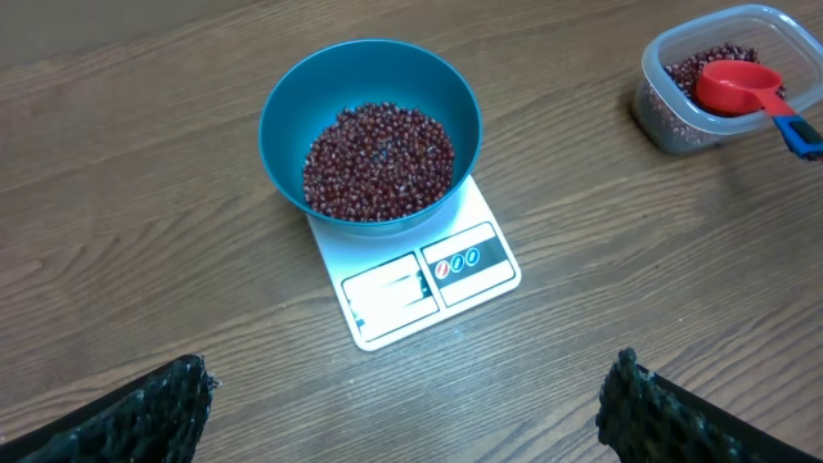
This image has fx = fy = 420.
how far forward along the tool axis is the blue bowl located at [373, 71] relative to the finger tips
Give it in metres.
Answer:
0.319 metres.
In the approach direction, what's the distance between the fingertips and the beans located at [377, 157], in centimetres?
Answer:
28.8 centimetres.
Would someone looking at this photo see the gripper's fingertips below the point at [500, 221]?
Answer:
Yes.
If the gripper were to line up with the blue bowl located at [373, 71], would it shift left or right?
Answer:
Left.
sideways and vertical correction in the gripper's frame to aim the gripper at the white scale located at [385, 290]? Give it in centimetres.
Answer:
Left by 2.4 centimetres, then down by 12.5 centimetres.
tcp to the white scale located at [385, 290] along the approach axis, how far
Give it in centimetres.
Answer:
22.3 centimetres.
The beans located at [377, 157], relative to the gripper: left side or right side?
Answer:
Left.
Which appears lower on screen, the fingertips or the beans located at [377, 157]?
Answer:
The fingertips.
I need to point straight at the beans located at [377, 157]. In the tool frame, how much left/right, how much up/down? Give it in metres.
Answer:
Left by 0.032 metres, then down by 0.030 metres.
